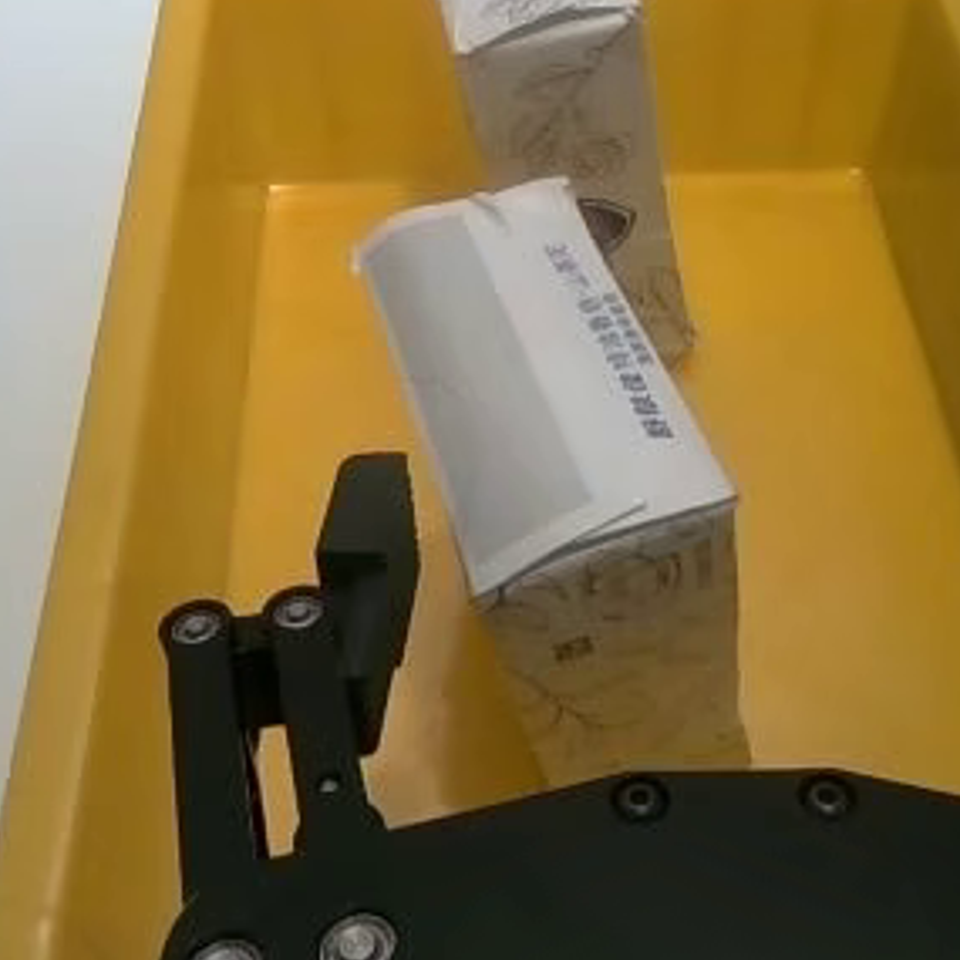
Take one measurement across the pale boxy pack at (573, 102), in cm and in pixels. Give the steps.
Actual span ≈ 3.2 cm
Opposite edges: (476, 130), (648, 81)
Span in the image = √((648 − 476)² + (130 − 81)²) = 179 px
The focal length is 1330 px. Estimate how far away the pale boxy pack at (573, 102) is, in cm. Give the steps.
Distance = focal length × actual span / span in the image = 1330 × 3.2 / 179 = 23.8 cm
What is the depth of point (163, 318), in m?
0.237
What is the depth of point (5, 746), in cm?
25.2
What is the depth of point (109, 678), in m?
0.190
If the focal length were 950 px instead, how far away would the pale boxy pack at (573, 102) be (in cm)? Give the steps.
Distance = focal length × actual span / span in the image = 950 × 3.2 / 179 = 17.0 cm
